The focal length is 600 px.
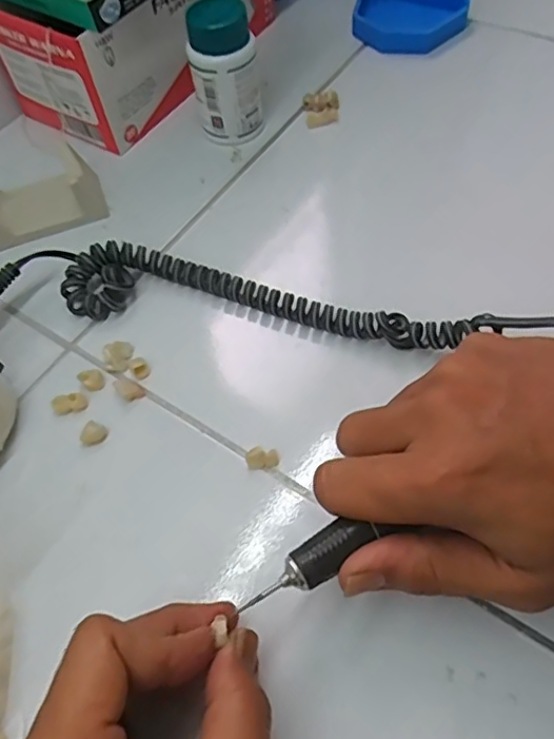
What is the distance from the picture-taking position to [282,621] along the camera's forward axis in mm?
258

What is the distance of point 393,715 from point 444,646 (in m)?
0.033

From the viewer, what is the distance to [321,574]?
0.234m

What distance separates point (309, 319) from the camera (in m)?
0.332

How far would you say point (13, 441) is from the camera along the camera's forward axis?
1.015 feet

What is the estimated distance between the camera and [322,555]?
23.5cm

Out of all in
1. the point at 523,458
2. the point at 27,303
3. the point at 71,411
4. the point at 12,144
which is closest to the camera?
the point at 523,458

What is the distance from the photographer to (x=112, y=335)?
346 millimetres

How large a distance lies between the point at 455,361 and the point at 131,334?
0.189m

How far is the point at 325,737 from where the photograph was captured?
0.237 meters

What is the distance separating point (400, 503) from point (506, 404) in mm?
52

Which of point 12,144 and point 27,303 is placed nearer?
point 27,303

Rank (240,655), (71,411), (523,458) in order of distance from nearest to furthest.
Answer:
1. (523,458)
2. (240,655)
3. (71,411)

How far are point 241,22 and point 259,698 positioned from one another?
0.367 metres

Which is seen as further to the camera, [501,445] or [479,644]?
[479,644]

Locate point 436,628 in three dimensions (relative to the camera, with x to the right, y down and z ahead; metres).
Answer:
(0.066, 0.107, 0.253)

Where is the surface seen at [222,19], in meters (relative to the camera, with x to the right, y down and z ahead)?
(-0.034, -0.216, 0.365)

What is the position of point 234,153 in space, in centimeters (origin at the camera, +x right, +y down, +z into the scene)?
(-3.0, -15.2, 41.9)

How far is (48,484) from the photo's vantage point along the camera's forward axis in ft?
0.981

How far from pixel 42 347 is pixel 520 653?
28.1 centimetres

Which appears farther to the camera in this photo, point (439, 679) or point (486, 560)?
point (439, 679)

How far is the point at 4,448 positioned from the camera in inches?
12.07
